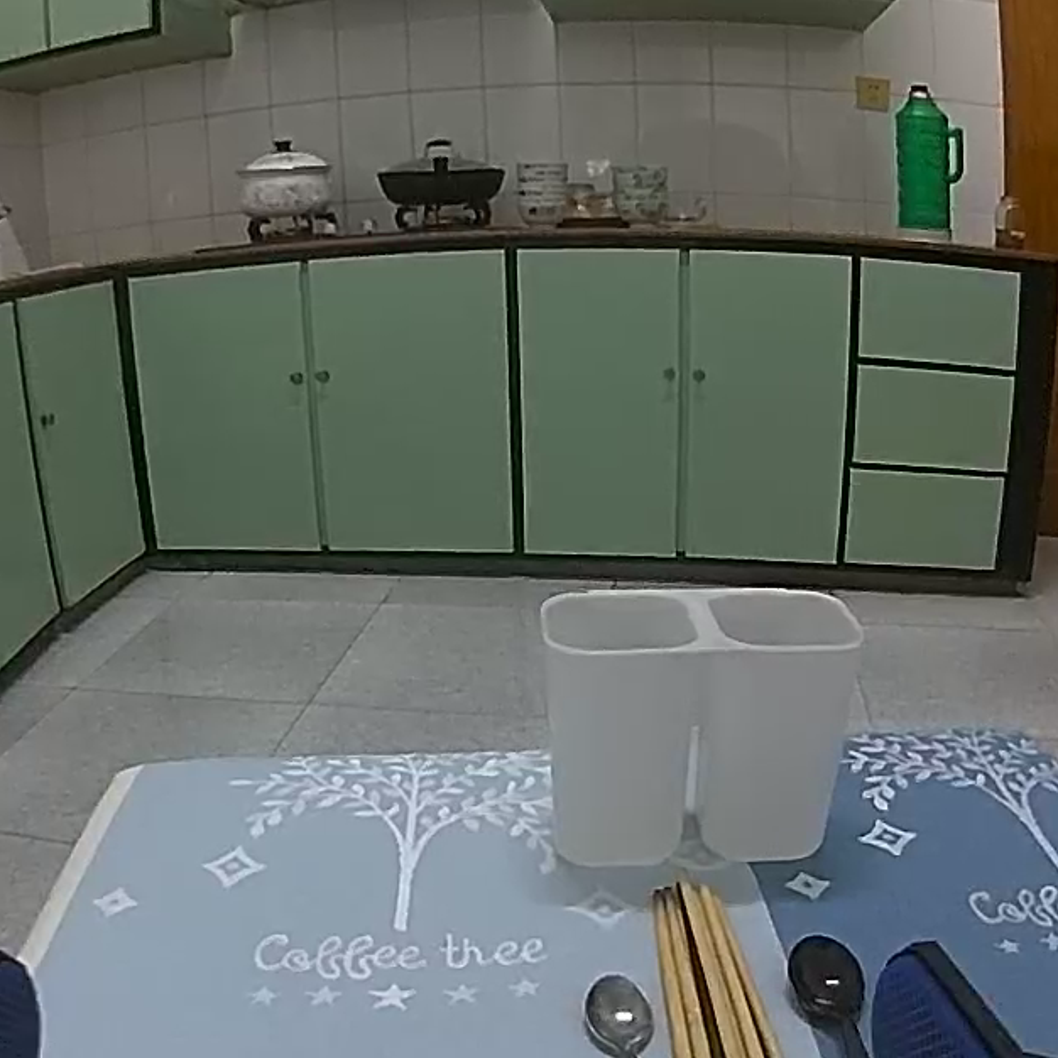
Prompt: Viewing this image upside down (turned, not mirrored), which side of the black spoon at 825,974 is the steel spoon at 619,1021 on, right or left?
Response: right

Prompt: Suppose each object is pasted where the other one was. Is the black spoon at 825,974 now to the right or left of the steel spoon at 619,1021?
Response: left

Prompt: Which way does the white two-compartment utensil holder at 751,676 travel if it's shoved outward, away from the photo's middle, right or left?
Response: right

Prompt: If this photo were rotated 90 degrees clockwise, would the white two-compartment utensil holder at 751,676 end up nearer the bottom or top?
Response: bottom

